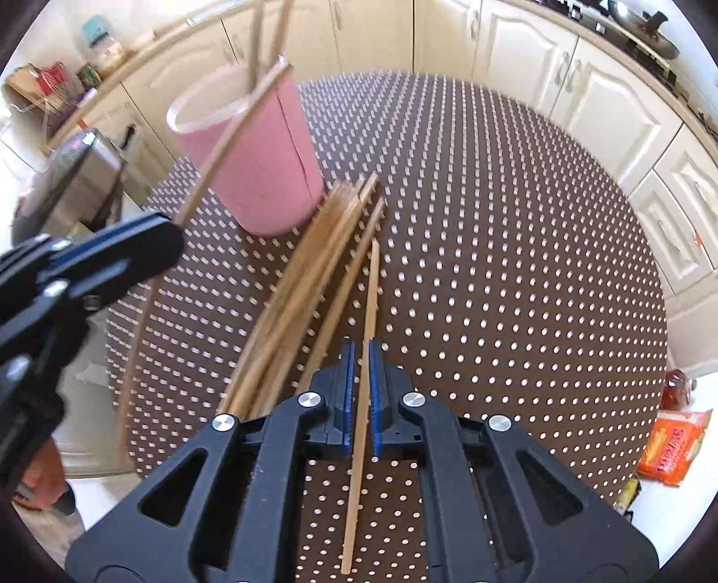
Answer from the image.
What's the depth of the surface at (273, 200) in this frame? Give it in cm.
21.5cm
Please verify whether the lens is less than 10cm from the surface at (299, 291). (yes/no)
no
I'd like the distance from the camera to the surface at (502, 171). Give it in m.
0.265m
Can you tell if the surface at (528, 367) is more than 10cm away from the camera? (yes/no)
yes
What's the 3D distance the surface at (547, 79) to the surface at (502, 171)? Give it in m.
0.703m
